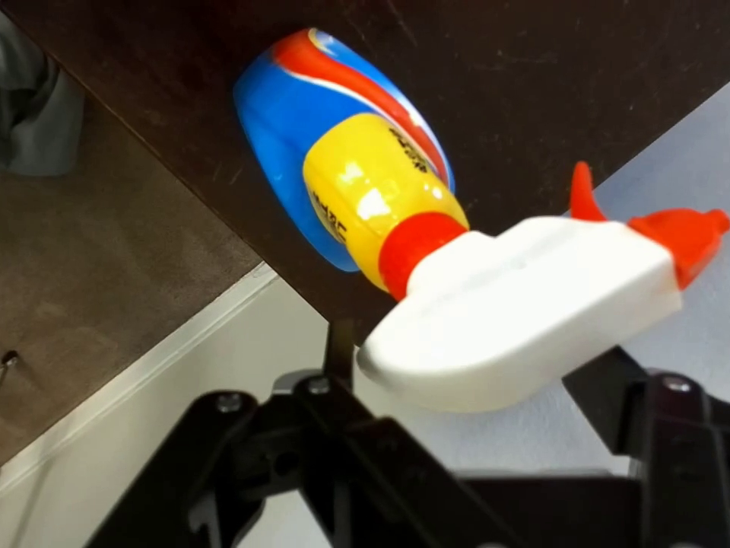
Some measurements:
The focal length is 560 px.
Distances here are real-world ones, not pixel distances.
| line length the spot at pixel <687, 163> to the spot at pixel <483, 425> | 0.431 m |
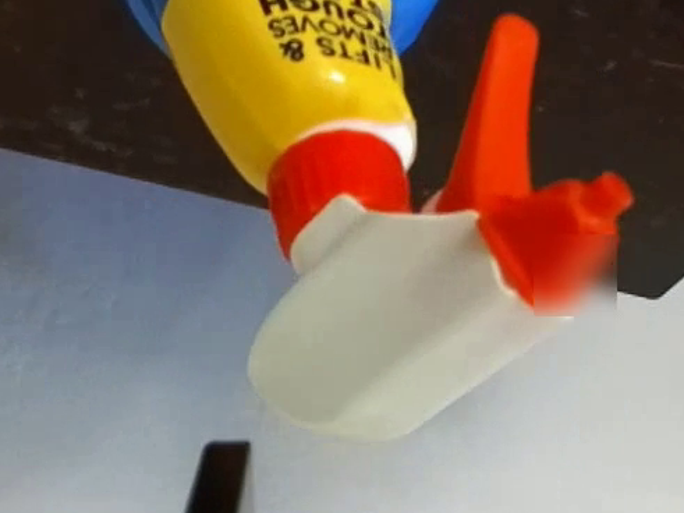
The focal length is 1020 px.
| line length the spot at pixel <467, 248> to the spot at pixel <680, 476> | 0.888 m |
